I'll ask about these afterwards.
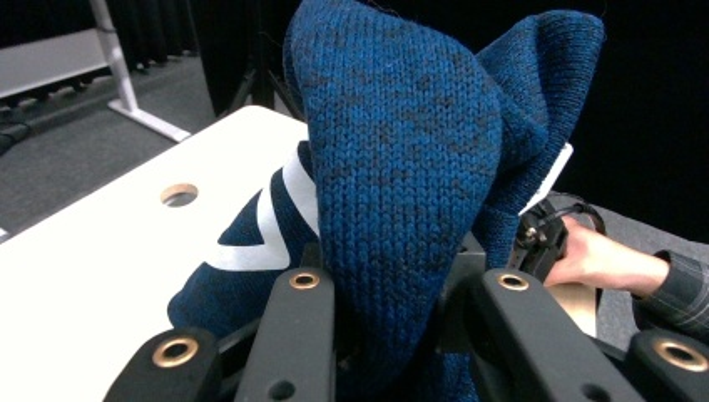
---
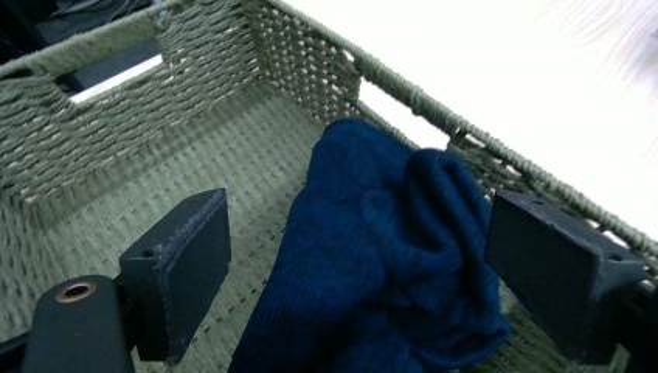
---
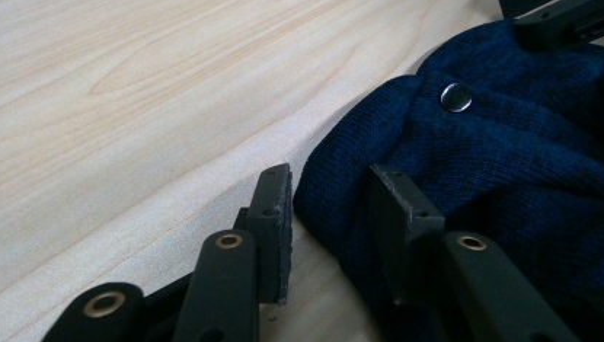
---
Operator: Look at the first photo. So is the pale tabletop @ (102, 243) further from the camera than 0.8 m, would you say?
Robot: No.
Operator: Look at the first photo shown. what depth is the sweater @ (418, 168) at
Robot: Approximately 0.076 m.
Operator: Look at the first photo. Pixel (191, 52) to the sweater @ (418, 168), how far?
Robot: Approximately 2.731 m.
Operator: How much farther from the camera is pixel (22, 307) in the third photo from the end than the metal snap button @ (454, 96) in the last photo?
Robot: 0.226 m.
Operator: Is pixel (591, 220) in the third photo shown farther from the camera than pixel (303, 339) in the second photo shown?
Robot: No.
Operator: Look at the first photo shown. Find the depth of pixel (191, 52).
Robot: Approximately 2.383 m.
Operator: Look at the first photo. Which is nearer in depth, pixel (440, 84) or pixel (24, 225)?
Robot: Pixel (440, 84).
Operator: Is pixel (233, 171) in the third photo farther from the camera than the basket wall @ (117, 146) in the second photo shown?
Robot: No.
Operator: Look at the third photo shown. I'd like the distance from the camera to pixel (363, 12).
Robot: Approximately 0.170 m.
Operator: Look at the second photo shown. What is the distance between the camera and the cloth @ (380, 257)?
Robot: Approximately 0.142 m.
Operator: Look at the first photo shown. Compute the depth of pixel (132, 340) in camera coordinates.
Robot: Approximately 0.330 m.
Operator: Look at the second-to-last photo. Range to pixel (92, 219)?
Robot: Approximately 0.291 m.
